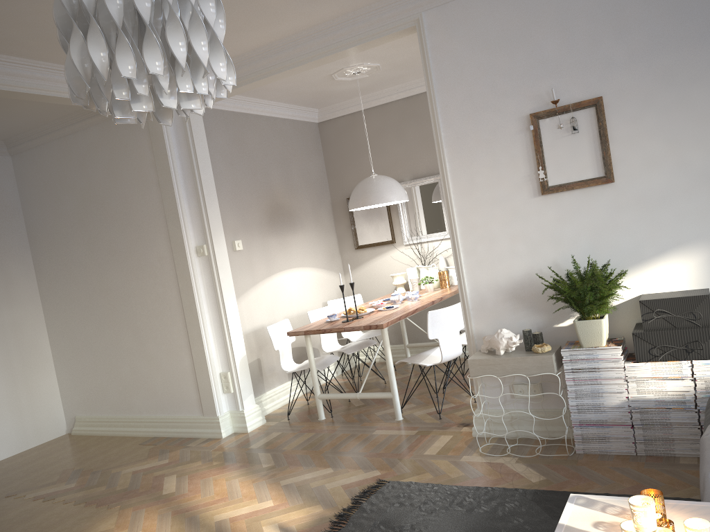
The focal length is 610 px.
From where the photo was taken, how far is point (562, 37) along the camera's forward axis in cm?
338

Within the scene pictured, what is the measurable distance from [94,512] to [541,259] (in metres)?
3.11

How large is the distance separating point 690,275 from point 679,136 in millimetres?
729

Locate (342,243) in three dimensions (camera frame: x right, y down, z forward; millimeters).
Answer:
(-133, -353, 6731)

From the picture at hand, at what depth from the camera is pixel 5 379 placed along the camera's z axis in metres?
5.44

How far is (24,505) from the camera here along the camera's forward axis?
4.11 m

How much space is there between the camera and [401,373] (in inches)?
236

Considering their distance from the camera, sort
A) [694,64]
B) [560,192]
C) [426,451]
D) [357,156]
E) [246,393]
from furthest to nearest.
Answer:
1. [357,156]
2. [246,393]
3. [426,451]
4. [560,192]
5. [694,64]

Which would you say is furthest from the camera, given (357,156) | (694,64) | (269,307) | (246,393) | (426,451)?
(357,156)

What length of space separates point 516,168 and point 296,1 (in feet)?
5.26

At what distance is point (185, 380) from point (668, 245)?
3.65m

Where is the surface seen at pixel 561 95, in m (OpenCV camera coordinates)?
(1.15, -1.00, 3.42)

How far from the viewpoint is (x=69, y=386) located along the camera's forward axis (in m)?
5.78

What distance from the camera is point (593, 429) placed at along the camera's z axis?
11.0 ft

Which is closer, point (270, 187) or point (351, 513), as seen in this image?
point (351, 513)

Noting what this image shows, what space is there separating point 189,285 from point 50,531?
195 centimetres

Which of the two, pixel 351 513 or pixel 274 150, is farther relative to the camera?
pixel 274 150

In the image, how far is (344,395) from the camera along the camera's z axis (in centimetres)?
475

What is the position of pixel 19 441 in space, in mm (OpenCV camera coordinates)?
(-2993, 1483, 5490)

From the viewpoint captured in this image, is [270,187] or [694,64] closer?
[694,64]

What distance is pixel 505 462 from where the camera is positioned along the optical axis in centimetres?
345

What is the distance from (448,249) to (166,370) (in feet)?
9.51

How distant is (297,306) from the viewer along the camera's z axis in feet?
19.6
